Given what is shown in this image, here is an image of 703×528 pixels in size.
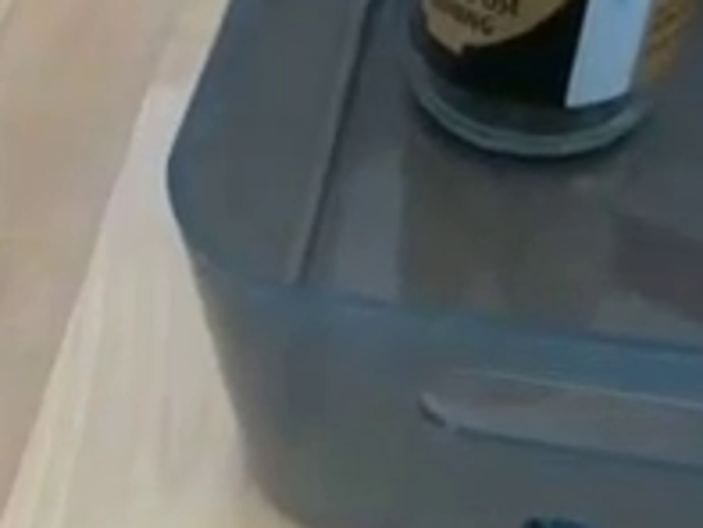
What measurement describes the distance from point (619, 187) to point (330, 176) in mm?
63

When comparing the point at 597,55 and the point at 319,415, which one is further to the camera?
the point at 597,55

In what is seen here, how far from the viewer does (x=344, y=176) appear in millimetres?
279

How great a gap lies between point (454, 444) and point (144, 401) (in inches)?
3.22

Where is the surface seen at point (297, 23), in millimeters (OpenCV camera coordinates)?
(-12, -49, 243)

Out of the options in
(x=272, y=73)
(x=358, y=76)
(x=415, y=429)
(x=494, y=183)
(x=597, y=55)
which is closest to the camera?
(x=415, y=429)

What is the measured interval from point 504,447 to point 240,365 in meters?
0.041

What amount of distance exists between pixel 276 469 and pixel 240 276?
6.0 centimetres

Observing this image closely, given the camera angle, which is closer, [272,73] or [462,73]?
[272,73]

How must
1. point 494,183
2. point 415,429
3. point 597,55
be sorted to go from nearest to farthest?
point 415,429 < point 597,55 < point 494,183

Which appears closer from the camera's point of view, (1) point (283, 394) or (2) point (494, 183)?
(1) point (283, 394)

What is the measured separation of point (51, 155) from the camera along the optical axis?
0.928 ft

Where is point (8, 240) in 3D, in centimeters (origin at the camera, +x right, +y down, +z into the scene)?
(-8.0, -0.6, 26.4)

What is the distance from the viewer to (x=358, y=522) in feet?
0.689

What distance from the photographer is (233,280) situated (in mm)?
158

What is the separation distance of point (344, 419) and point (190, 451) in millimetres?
60

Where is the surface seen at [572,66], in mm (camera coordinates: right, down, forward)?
(43, -40, 256)

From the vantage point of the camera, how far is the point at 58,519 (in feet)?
0.713

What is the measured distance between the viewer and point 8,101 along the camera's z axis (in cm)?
29.6

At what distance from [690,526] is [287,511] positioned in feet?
0.229

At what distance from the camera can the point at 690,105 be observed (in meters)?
0.295

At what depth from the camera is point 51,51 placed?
30.8cm

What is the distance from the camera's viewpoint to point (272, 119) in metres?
0.228
